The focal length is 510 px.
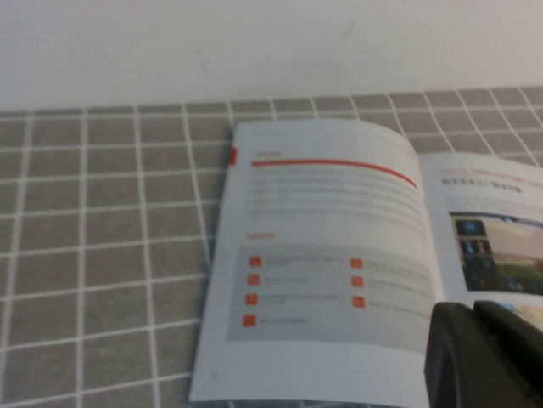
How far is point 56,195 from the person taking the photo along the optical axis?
0.473 meters

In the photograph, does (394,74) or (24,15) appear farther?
(394,74)

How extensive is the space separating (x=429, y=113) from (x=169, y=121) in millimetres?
330

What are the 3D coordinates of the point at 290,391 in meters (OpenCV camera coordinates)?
(0.017, 0.135, 0.384)

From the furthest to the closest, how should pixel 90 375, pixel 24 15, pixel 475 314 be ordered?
pixel 24 15, pixel 90 375, pixel 475 314

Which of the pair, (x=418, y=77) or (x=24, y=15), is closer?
(x=24, y=15)

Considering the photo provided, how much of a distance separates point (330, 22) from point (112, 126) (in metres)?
0.253

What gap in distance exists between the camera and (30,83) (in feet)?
1.679

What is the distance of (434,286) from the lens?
47.3 cm

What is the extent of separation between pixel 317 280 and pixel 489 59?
36.8 cm

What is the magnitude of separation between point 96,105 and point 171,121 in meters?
0.081

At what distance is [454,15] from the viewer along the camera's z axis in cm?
55.2

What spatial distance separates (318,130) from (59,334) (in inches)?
14.10

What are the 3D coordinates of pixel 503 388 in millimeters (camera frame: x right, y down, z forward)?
(35, 26, 76)

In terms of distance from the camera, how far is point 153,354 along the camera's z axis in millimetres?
384

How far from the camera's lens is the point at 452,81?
640mm

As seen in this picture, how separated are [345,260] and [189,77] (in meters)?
0.258

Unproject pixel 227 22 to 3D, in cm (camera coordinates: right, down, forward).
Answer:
(-3.9, -18.3, 50.2)

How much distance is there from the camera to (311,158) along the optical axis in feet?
1.858

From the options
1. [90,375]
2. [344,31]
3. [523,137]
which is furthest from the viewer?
[523,137]

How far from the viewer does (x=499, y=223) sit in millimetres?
540

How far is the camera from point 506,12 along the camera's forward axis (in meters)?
0.561

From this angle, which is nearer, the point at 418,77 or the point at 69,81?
the point at 69,81
